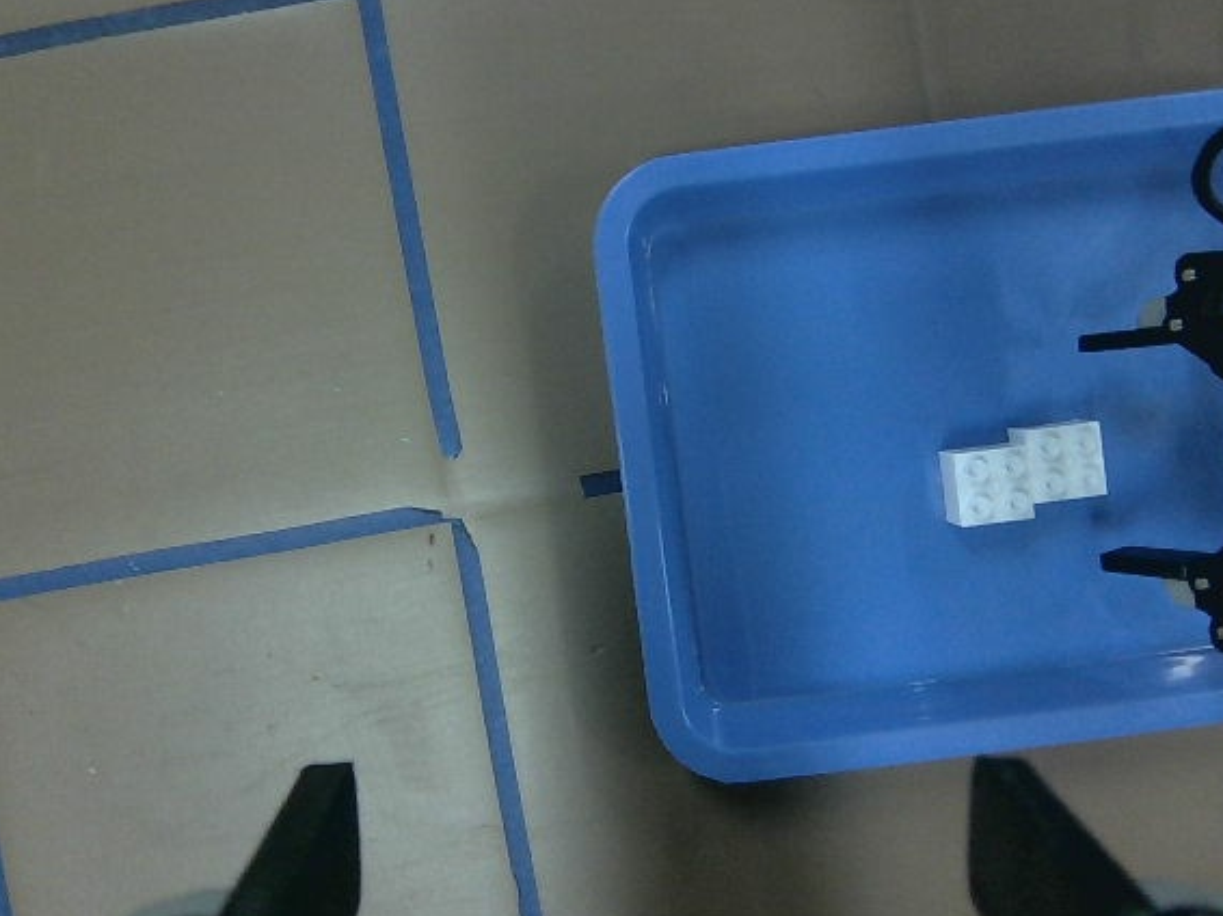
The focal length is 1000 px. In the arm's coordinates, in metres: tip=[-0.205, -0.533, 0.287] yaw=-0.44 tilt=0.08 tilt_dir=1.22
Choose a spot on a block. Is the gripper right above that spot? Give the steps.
Block: pixel (986, 485)
Spot straight below the gripper: (626, 534)
Offset right in the image ~ 0.156 m
Offset up in the image ~ 0.019 m
Image right, in the arm's axes = (cos(yaw), sin(yaw)) = (cos(-0.44), sin(-0.44)) = (0.905, -0.426)
Image up, in the arm's axes = (-sin(yaw), cos(yaw)) = (0.426, 0.905)
Move = offset right * image right + offset up * image up = 0.156 * (0.905, -0.426) + 0.019 * (0.426, 0.905) = (0.149, -0.049) m
New position = tip + move = (-0.205, -0.533) + (0.149, -0.049) = (-0.056, -0.582) m
Distance to move = sqrt(0.149**2 + (-0.049)**2) = 0.157 m
Lined up (within 0.02 m)? 0.157 >= 0.02, so no
